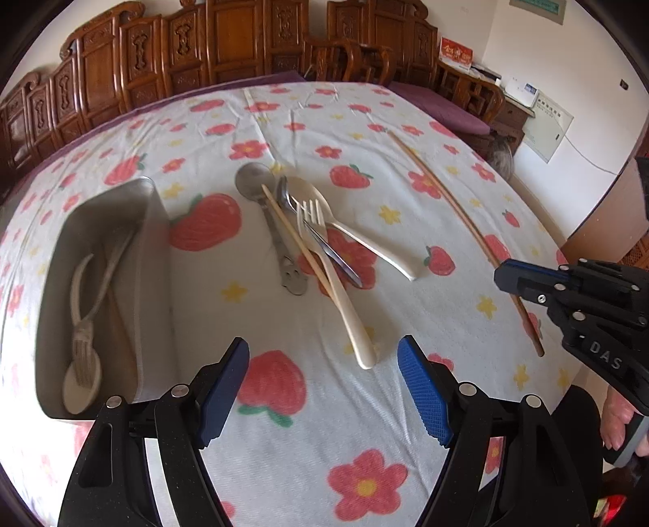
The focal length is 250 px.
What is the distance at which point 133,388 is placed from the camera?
13.3 cm

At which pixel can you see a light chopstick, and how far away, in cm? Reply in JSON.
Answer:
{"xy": [298, 239], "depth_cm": 21.6}

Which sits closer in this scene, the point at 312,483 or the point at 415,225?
the point at 312,483

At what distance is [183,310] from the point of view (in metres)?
0.174

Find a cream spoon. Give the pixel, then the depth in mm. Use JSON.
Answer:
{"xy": [357, 239], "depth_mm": 226}

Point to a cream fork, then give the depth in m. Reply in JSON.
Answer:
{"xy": [337, 280], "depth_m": 0.192}

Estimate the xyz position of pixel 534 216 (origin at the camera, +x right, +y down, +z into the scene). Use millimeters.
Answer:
(368, -105, 312)

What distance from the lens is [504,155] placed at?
1.208 metres

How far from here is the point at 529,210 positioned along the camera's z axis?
31.8cm

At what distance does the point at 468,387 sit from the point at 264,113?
477 mm

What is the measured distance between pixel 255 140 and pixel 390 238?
0.792 ft

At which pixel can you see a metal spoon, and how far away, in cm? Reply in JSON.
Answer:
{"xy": [254, 183], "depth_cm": 24.6}

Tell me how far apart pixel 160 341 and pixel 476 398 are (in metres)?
0.173

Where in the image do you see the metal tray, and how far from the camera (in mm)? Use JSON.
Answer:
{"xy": [156, 260], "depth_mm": 162}

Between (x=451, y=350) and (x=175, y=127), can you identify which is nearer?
(x=451, y=350)

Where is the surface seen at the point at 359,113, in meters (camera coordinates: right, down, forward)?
(0.069, -0.314, 0.406)

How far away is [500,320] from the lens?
19.8 cm

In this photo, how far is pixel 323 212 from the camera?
23.8 cm

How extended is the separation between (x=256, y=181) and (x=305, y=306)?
15.0 cm

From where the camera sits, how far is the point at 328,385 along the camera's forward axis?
159 mm

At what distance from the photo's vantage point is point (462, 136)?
83.4 centimetres

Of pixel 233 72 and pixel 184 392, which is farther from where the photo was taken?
pixel 233 72
